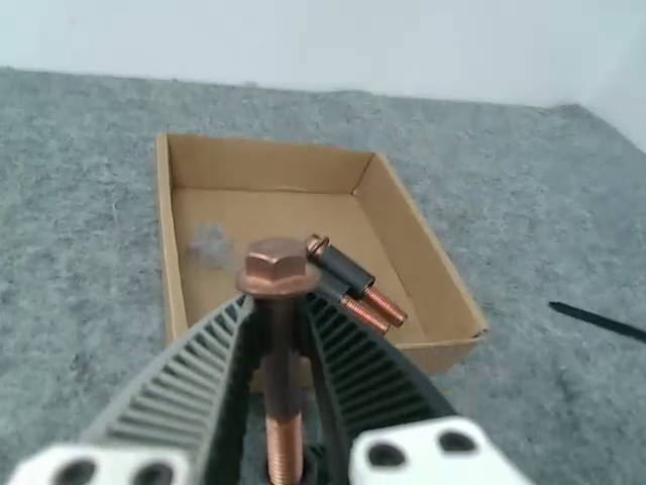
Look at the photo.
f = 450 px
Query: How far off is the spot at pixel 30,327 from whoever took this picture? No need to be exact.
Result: 8 inches
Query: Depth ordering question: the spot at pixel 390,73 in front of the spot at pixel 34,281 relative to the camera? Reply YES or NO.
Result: NO
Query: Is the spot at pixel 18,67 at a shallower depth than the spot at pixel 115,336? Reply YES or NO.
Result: NO
